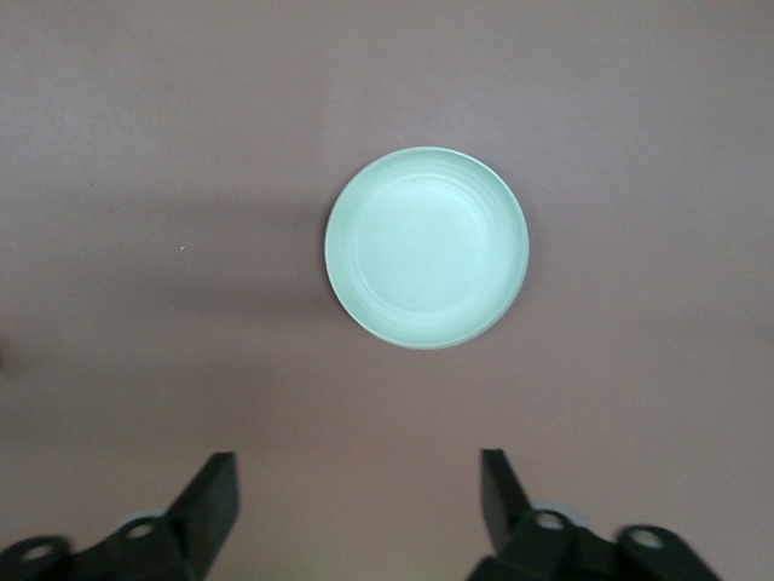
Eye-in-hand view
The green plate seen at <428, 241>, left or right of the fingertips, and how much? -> 2.3in right, roughly.
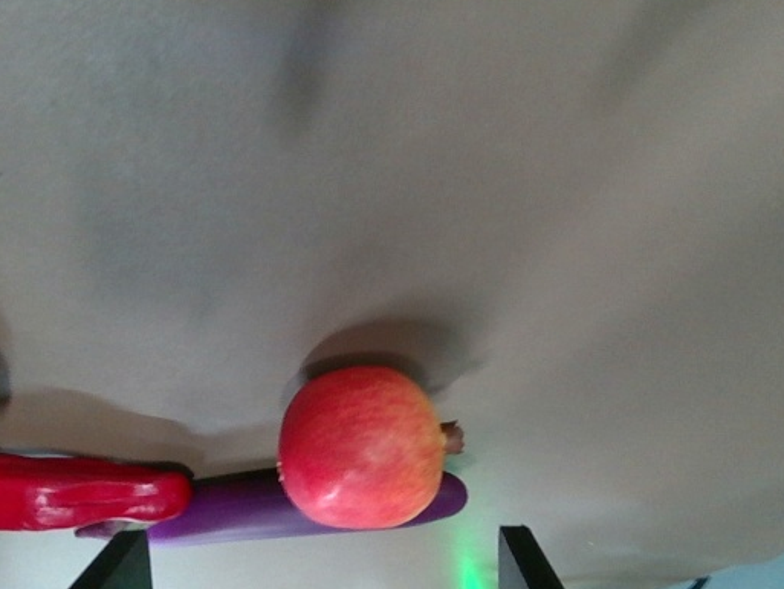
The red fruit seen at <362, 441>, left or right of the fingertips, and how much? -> 0.4in right, roughly.
